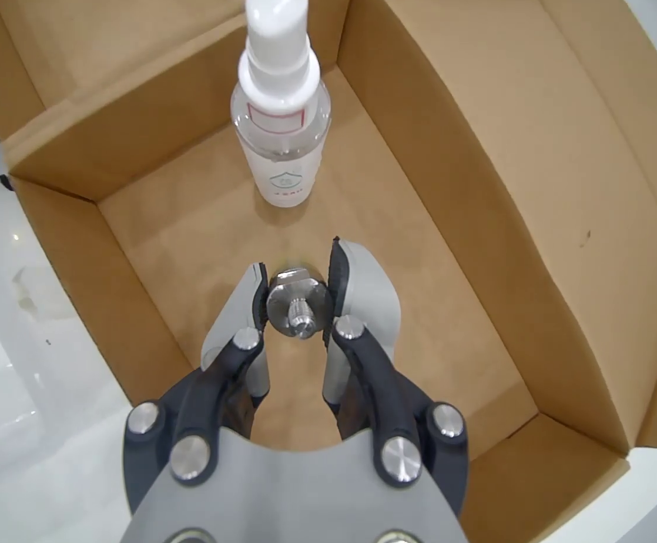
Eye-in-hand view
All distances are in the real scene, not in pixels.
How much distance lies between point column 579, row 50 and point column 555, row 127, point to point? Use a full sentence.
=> The Euclidean distance from point column 579, row 50 to point column 555, row 127 measures 12.8 cm.
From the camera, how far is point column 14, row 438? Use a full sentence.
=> Seen from the camera, point column 14, row 438 lies at a depth of 17.9 cm.
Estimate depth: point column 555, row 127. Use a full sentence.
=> The z-distance from the camera to point column 555, row 127 is 17.7 cm.
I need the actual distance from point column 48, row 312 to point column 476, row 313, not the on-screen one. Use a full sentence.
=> The real-world distance between point column 48, row 312 and point column 476, row 313 is approximately 25.9 cm.
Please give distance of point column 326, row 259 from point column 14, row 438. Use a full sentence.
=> Measured point to point, point column 326, row 259 and point column 14, row 438 are 27.1 cm apart.
